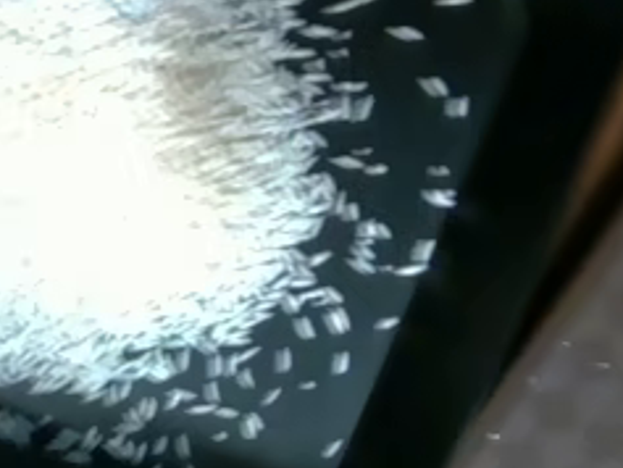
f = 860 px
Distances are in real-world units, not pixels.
Operator: Measure how far point (x=159, y=124) and point (x=64, y=222) are from each other. Tell me briefly.
Robot: Straight-line distance, point (x=159, y=124) to point (x=64, y=222): 3.6 cm.
Operator: Find the distance between point (x=14, y=369) and point (x=145, y=274). Use a full sentence.
Robot: Measured point to point, point (x=14, y=369) and point (x=145, y=274) are 4.6 cm apart.
Operator: please estimate depth for point (x=159, y=124)
Use a full sentence.
Robot: Measured from the camera, point (x=159, y=124) is 22.1 cm away.
Operator: Find the depth of point (x=172, y=395). Use a full sentence.
Robot: From the lens, point (x=172, y=395) is about 23.8 cm away.
